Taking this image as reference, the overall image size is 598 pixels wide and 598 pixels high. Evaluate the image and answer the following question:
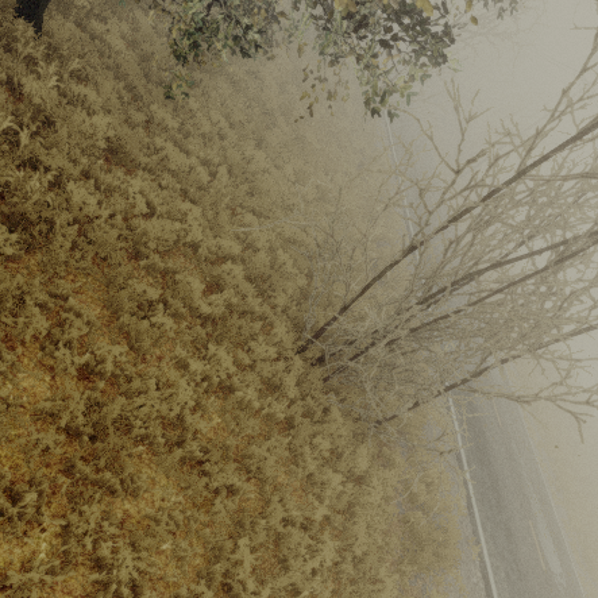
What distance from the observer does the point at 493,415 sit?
15633 mm

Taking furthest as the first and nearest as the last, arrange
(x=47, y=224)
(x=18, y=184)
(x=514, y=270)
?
(x=514, y=270) → (x=47, y=224) → (x=18, y=184)

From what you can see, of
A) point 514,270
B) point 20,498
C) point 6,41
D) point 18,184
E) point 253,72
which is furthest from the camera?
point 514,270

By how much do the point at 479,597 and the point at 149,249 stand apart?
10.6 meters

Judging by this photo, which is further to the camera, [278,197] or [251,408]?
[278,197]

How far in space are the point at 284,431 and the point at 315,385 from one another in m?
1.11

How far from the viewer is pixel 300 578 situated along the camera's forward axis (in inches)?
236

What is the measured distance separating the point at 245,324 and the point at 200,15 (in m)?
5.06

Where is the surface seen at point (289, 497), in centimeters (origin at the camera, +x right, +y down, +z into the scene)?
(-15, 323, 668)

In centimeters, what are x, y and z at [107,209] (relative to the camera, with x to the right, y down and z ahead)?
(-289, -130, 692)

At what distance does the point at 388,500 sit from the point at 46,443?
6.81 metres

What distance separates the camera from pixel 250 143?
12433 mm

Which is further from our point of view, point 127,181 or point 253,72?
point 253,72

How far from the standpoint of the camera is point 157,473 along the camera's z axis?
5.80 m

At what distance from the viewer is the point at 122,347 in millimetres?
6343

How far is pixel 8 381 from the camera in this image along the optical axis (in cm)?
520

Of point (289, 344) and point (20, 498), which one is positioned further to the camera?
point (289, 344)

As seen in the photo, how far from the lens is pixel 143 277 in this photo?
756 centimetres

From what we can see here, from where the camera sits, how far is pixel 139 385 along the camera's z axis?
6029mm

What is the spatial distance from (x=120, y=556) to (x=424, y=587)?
6.55m

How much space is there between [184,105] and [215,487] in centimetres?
890

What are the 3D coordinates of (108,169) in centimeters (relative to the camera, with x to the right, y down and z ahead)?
(-340, -227, 830)

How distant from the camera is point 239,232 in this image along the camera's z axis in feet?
32.5
